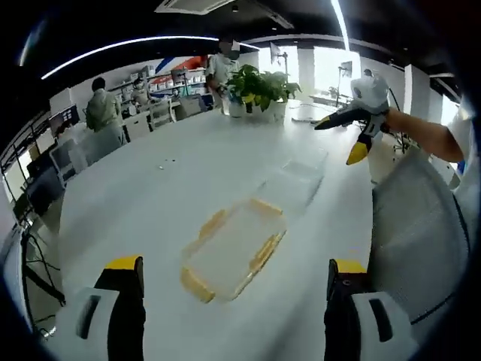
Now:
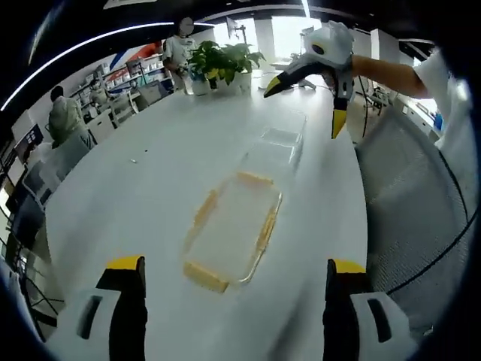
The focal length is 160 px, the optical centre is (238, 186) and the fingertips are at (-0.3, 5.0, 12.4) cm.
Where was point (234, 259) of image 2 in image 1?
[227, 275]
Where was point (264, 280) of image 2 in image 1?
[249, 300]
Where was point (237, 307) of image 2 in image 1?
[222, 320]
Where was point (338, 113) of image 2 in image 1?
[358, 145]
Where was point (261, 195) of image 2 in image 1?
[267, 223]
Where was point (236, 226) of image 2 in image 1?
[236, 245]
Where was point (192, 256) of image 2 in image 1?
[190, 264]
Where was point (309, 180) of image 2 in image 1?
[318, 218]
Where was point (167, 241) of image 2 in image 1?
[171, 246]
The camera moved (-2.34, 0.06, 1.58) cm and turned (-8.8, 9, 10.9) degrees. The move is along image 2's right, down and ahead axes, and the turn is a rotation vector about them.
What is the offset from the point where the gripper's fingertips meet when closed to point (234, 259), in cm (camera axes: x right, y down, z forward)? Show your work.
Same point in image 1: (227, 275)
Lens distortion: too large to triangulate
Estimated depth ≈ 20.5 cm
Right of the camera ≈ -0.5 cm
Down from the camera ≈ 10.2 cm
Offset = (right, down, depth) - fingertips = (-0.5, 10.2, 20.5) - (-0.3, 5.0, 12.4) = (-0.2, 5.2, 8.1) cm
Between the fingers? no
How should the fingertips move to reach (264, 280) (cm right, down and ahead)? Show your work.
Same point in image 1: (249, 300)
Lens distortion: too large to triangulate
Estimated depth ≈ 18.1 cm
Right of the camera ≈ 3.4 cm
Down from the camera ≈ 12.5 cm
Offset = (right, down, depth) - fingertips = (3.4, 12.5, 18.1) - (-0.3, 5.0, 12.4) = (3.7, 7.5, 5.7) cm
Between the fingers? no
